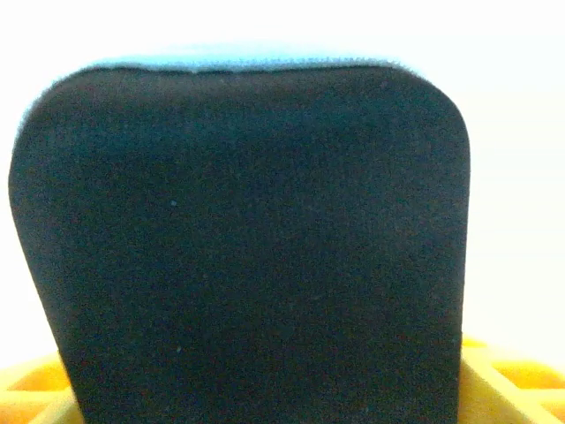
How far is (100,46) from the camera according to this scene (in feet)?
0.266

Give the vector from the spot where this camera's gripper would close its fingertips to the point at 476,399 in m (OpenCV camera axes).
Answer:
(0.034, 0.000, -0.029)

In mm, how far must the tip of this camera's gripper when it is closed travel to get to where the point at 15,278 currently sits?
78

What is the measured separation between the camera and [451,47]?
88 mm

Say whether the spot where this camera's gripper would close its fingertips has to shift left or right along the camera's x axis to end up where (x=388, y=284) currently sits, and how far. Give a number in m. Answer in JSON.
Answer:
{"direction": "right", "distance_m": 0.022}

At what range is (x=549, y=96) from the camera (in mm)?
94

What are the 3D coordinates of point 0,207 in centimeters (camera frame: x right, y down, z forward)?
(-7.3, -0.2, 8.9)

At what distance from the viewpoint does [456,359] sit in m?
0.070

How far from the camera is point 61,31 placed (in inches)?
3.13

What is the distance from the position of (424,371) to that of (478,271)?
49 millimetres

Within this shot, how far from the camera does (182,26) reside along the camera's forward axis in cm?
8.1

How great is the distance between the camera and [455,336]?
74 millimetres

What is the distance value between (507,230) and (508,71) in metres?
0.046

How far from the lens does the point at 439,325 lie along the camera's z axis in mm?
75

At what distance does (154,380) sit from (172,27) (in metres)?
0.083

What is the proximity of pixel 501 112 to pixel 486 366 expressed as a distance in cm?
6.7

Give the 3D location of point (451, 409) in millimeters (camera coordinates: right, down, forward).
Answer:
(35, 40, 71)

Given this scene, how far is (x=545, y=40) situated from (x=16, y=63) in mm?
132

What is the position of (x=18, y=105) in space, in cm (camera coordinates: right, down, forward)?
(-6.4, -2.7, 8.3)

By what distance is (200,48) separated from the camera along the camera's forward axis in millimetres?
84
